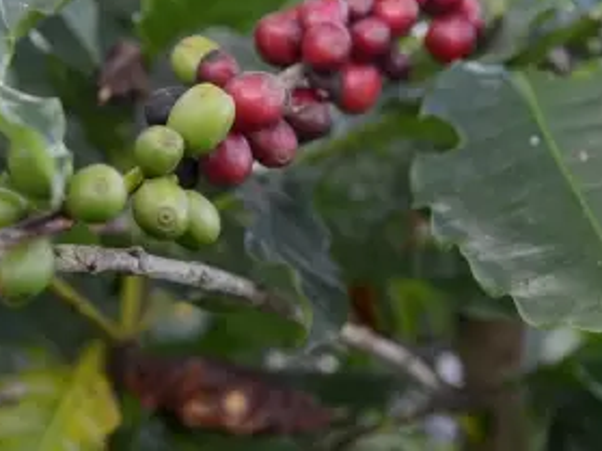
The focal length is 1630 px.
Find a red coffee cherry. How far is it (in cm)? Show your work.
Position in the image: (255, 100)
Opposite edges: (253, 72), (260, 128)
Size in the image = √((260 - 253)² + (128 - 72)²) = 56 px
Physical size ≈ 1.2 cm
Distance = focal length · physical size / size in the image = 1630 · 1.2 / 56 = 34.9 cm
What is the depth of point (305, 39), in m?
0.394
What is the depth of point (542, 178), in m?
0.381
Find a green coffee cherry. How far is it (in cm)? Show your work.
Position in the image: (203, 117)
Opposite edges: (188, 154), (216, 87)
Size in the image = √((216 - 188)² + (154 - 87)²) = 73 px
Physical size ≈ 1.5 cm
Distance = focal length · physical size / size in the image = 1630 · 1.5 / 73 = 33.5 cm
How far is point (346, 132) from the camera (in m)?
0.456
